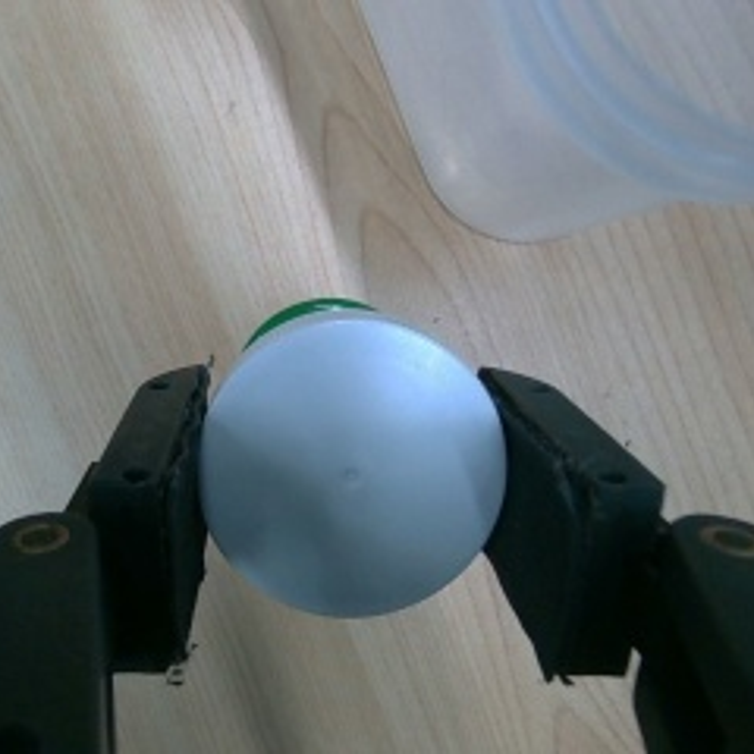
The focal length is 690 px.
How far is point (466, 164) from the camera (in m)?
0.178
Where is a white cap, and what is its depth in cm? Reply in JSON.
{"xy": [353, 435], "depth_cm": 8.4}
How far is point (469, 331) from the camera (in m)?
0.182
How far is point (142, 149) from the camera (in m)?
0.181
